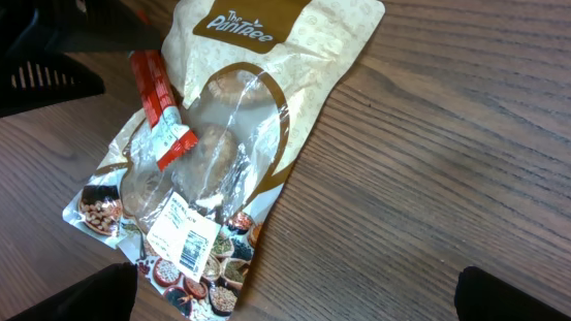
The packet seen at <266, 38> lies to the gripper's left.
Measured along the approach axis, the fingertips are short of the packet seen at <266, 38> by 5.6 inches.
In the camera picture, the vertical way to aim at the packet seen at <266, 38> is up.
